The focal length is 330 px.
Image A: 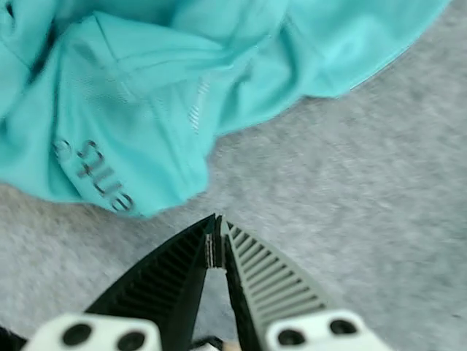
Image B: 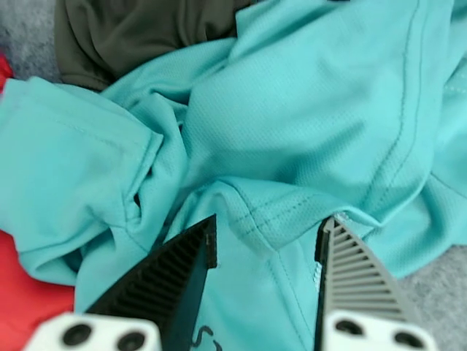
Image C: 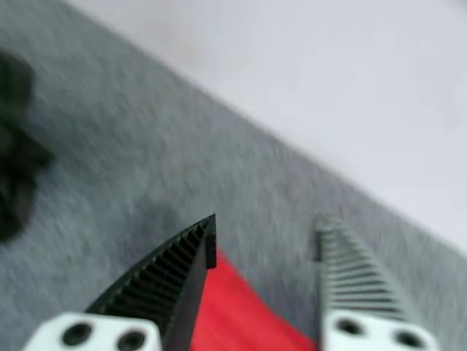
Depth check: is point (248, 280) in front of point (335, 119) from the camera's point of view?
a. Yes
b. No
a. Yes
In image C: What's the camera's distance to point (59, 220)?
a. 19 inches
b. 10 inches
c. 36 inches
b. 10 inches
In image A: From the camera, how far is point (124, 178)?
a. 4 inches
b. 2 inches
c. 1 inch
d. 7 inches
d. 7 inches
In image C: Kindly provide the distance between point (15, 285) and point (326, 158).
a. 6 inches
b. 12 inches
b. 12 inches
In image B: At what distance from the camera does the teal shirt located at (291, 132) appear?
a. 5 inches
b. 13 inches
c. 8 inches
a. 5 inches
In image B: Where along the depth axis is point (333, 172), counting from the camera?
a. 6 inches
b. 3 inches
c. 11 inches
a. 6 inches
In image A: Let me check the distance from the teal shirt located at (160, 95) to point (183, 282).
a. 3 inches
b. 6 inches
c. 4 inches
c. 4 inches
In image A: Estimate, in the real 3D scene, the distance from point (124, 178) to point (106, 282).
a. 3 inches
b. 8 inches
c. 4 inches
c. 4 inches
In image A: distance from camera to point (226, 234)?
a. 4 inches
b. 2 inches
a. 4 inches
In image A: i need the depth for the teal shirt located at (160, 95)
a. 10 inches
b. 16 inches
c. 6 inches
c. 6 inches
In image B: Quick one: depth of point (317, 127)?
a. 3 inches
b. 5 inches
b. 5 inches
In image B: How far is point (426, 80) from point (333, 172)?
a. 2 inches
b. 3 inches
a. 2 inches
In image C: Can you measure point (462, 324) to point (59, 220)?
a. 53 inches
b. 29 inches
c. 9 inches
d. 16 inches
d. 16 inches
